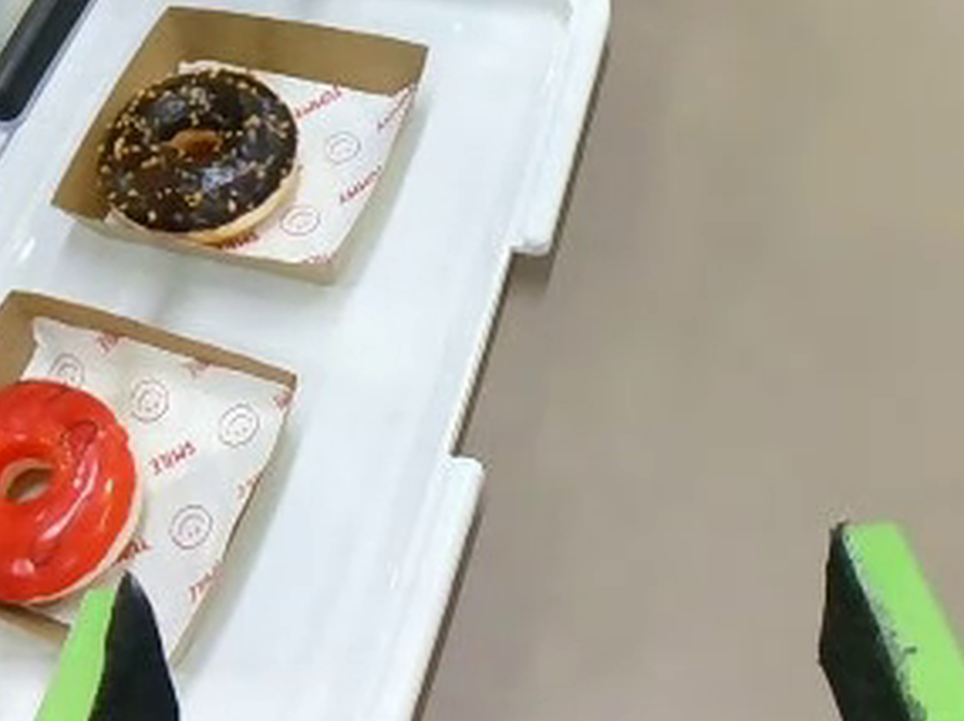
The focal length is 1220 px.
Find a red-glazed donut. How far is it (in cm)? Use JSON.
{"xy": [35, 547], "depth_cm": 44.0}
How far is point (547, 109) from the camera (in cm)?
54.8
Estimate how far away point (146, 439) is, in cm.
49.2
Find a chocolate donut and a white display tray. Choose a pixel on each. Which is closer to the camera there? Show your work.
Chocolate donut: pixel (200, 149), depth: about 55.0 cm
White display tray: pixel (305, 662), depth: about 43.2 cm
Compare the depths: 43.2 < 55.0
Closer to the camera: white display tray
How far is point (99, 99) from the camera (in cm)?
60.1
